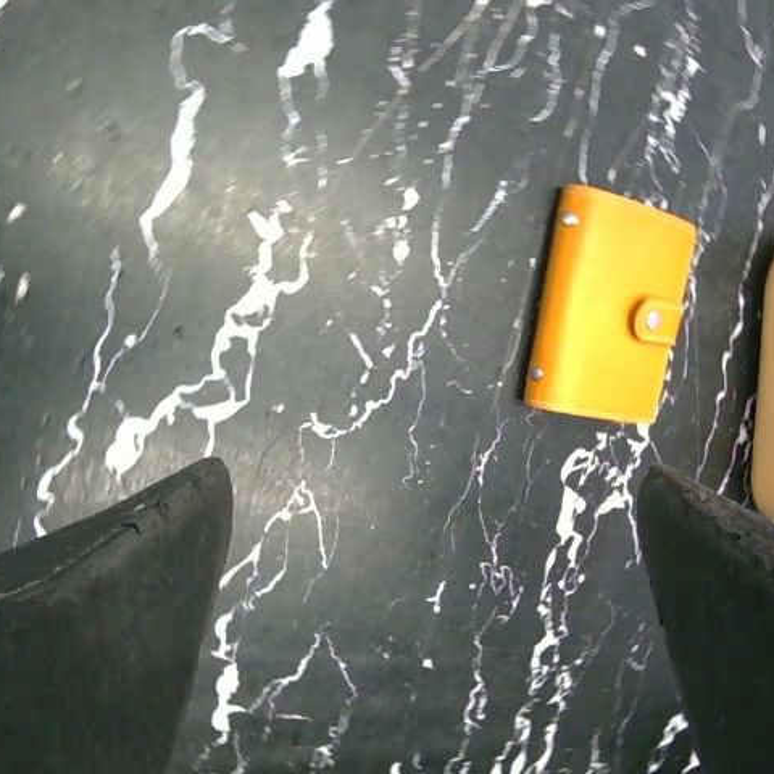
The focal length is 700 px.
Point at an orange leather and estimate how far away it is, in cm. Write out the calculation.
Pixel: (610, 315)
Edge pixels: (592, 416), (630, 200)
Apparent span = sqrt((630 - 592)^2 + (416 - 200)^2) = 219 px
True span: about 10.3 cm
Depth = focal length * true span / apparent span = 700 * 10.3 / 219 = 32.9 cm
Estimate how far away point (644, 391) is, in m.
0.352
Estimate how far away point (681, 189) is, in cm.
36.9
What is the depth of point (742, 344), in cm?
41.7
